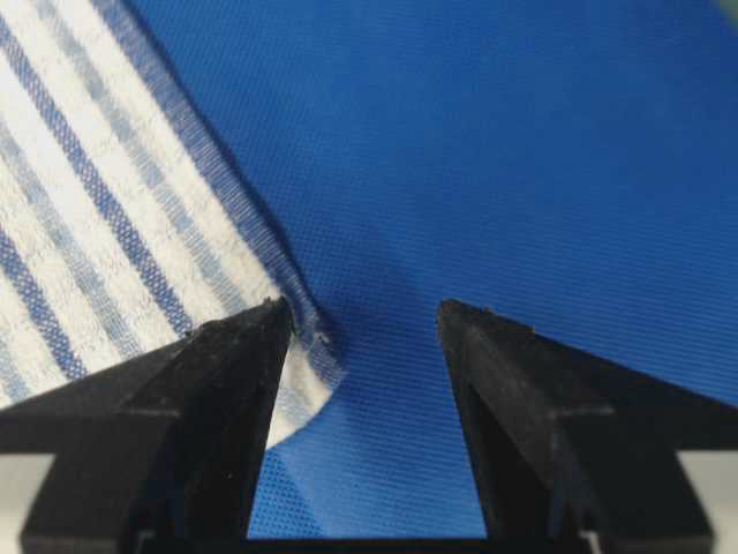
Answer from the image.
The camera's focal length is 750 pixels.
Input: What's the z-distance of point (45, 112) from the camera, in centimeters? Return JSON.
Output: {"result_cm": 17.6}
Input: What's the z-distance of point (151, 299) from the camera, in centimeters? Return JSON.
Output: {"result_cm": 16.9}
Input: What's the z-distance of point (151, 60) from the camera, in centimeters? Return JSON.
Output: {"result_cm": 17.9}
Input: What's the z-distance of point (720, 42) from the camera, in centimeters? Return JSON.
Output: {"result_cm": 18.6}
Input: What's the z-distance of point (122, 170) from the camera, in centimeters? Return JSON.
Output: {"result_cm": 17.4}
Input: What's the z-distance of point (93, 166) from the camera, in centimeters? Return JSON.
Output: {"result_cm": 17.4}
